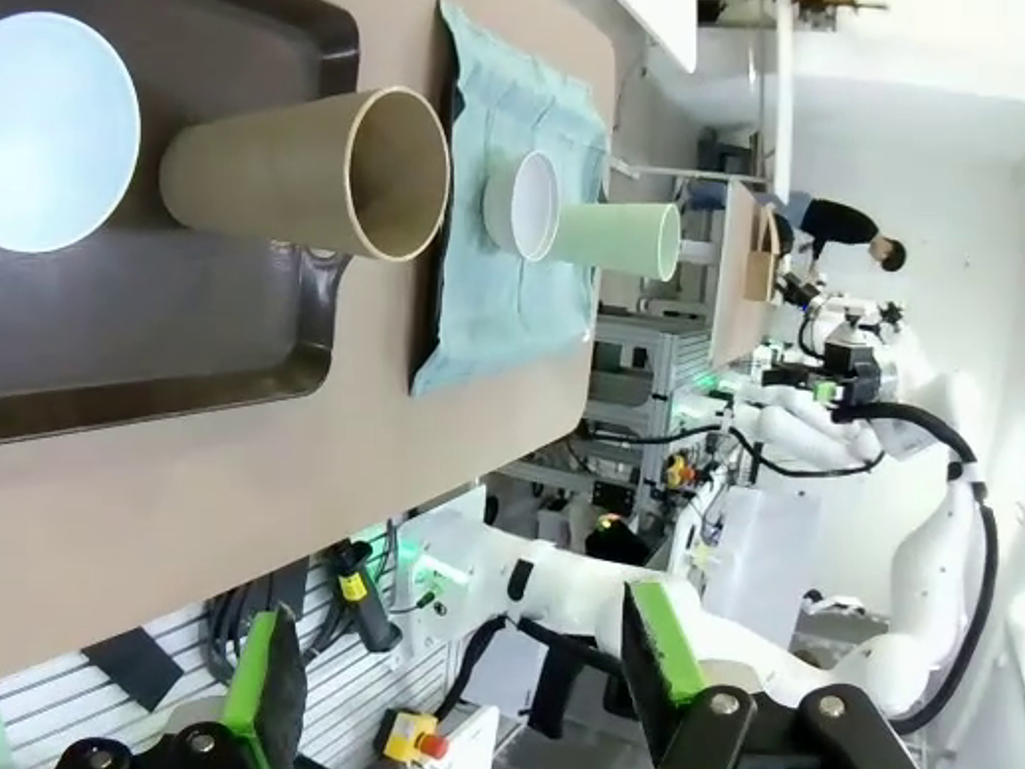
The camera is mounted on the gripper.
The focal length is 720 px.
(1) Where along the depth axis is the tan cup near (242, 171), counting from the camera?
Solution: The tan cup near (242, 171) has a depth from the camera of 0.35 metres.
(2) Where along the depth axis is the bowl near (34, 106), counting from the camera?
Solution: The bowl near (34, 106) has a depth from the camera of 0.30 metres.
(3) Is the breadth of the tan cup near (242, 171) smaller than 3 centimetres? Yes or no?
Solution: no
